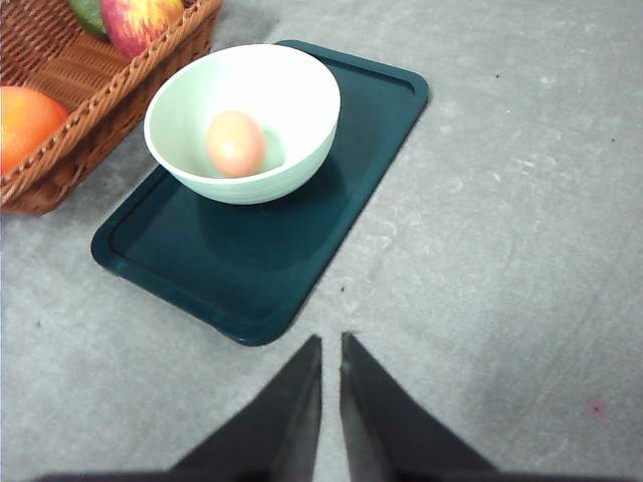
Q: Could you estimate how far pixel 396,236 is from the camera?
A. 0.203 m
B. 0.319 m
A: B
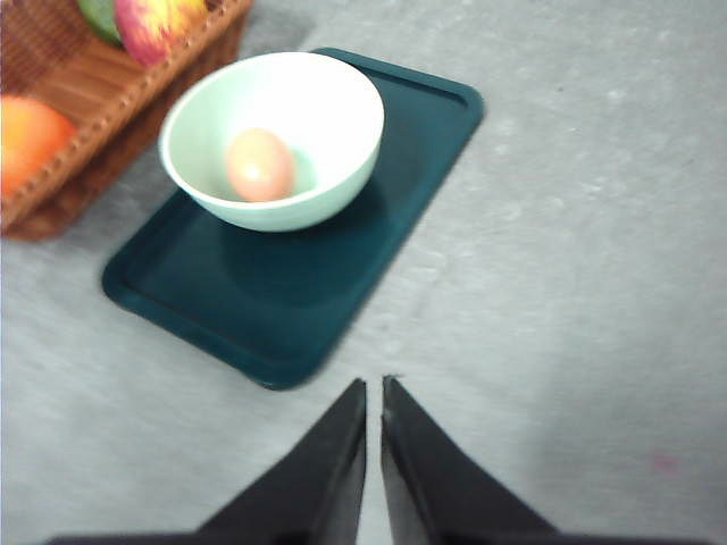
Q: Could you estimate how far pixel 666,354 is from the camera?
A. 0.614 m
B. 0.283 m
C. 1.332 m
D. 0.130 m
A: B
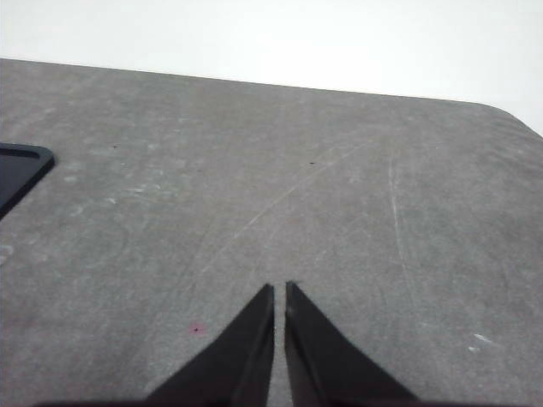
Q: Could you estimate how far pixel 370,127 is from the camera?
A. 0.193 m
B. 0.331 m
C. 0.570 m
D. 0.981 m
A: C
